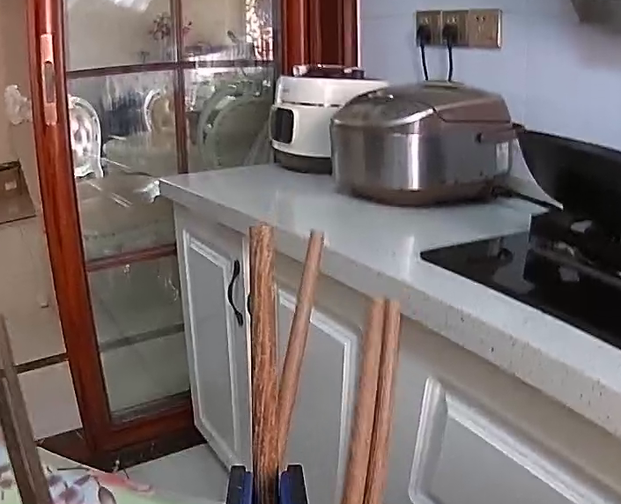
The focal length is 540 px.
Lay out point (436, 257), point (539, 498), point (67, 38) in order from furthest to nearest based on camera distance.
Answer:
point (67, 38), point (436, 257), point (539, 498)

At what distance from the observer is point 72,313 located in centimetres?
129.2

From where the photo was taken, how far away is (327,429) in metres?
0.833

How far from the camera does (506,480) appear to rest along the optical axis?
0.523 meters

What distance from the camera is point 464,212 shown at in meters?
0.896

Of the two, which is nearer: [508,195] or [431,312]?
[431,312]

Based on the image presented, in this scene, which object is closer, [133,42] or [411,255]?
[411,255]

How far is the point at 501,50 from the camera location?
1078mm

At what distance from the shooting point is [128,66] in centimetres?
126.8

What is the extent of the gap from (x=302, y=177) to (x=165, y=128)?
43.2cm

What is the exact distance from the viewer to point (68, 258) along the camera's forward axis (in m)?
1.252

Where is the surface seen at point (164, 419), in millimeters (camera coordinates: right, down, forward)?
(-430, 488, 1508)

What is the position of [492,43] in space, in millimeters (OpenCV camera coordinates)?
(400, -469, 1093)

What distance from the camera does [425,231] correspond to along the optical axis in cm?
78.1

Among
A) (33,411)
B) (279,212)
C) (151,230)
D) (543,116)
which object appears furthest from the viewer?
(33,411)

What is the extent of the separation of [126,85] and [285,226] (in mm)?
739

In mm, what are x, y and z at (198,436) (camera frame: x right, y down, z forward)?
(-332, 545, 1532)

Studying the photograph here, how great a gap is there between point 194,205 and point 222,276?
0.504 feet

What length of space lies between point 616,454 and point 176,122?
127.3cm

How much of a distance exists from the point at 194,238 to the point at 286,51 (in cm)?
63.4

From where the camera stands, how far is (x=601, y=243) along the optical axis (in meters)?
0.628

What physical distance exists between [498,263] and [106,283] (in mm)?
1052

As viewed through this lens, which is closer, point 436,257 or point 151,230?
point 436,257
